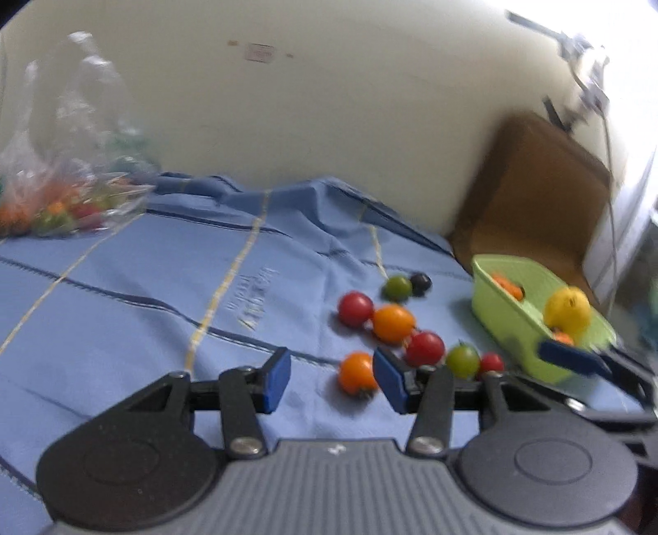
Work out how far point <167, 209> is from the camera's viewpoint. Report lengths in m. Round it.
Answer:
0.32 meters
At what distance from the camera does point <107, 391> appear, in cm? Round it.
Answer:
13 centimeters
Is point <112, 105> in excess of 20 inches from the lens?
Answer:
No
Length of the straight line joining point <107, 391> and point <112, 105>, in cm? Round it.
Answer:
28 centimeters
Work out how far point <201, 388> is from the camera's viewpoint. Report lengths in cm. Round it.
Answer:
9 centimeters
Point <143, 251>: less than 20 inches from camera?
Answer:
Yes
